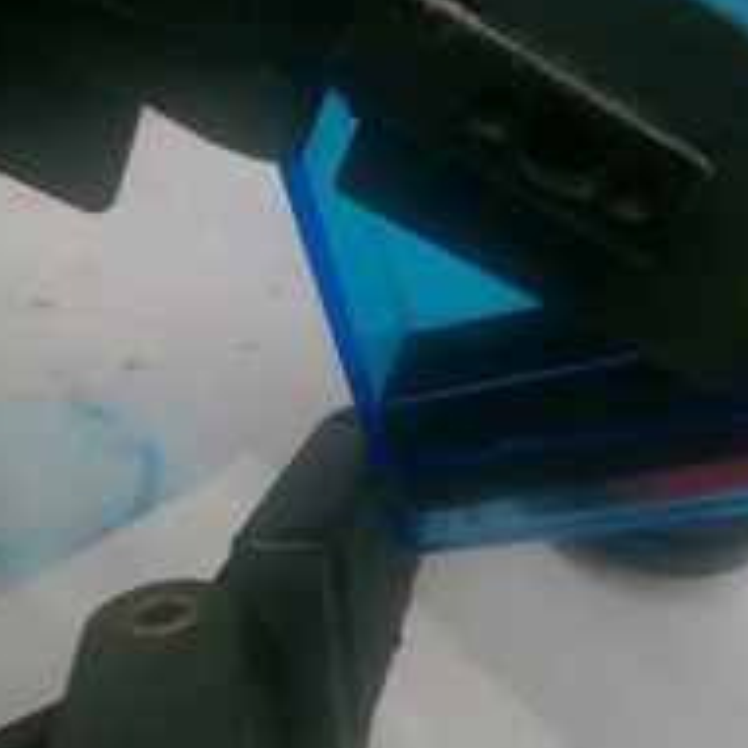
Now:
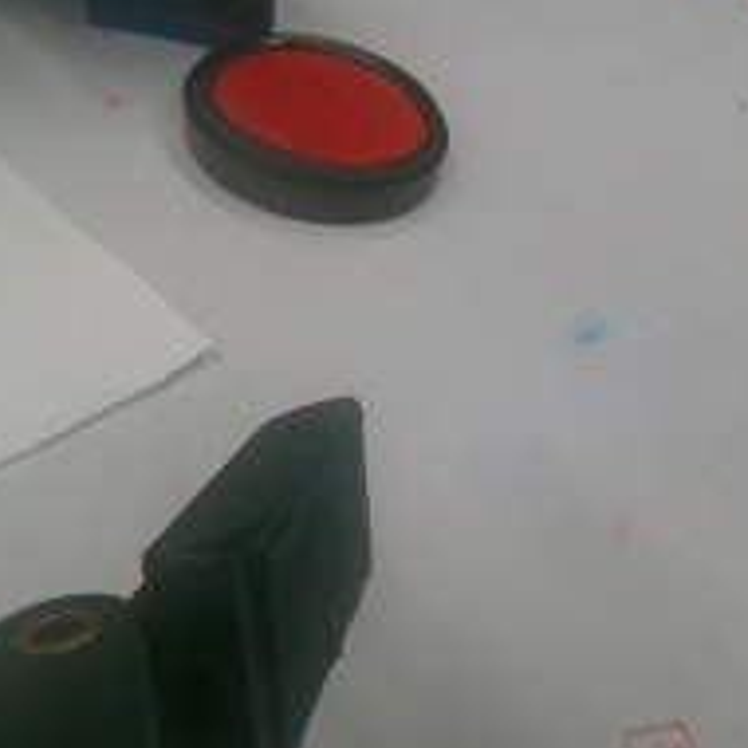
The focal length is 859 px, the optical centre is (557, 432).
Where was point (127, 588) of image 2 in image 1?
out of view
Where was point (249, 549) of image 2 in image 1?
on the gripper
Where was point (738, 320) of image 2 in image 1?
out of view
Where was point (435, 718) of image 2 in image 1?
out of view
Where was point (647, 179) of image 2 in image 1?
out of view
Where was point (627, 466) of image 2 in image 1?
out of view
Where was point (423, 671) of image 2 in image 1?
out of view
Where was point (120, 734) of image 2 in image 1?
on the gripper
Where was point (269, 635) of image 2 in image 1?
on the gripper
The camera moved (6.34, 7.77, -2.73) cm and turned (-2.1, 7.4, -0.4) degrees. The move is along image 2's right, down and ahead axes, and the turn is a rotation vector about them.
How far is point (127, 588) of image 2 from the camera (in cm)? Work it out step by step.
Match in image 1: out of view, so can't triangulate
Depth by eye ≈ 14.4 cm
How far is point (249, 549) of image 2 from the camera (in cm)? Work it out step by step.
Match in image 1: it moves with the camera, so can't triangulate
Depth by eye ≈ 6.8 cm
